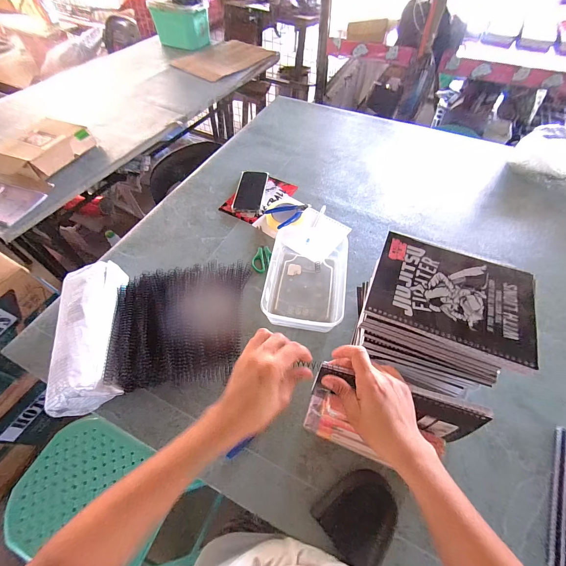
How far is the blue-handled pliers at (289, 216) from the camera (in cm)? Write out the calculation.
Edge pixels: (264, 213), (308, 206)
True size across the line of sight ≈ 11.7 cm
Size in the image = √((308 − 264)² + (213 − 206)²) = 45 px
Focal length ≈ 280 px
Distance = focal length × true size / size in the image = 280 × 11.7 / 45 = 72.8 cm
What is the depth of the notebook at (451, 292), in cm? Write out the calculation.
Edge pixels: (373, 274), (536, 325)
True size across the line of sight ≈ 22.7 cm
Size in the image = √((536 − 373)² + (325 − 274)²) = 171 px
Distance = focal length × true size / size in the image = 280 × 22.7 / 171 = 37.2 cm
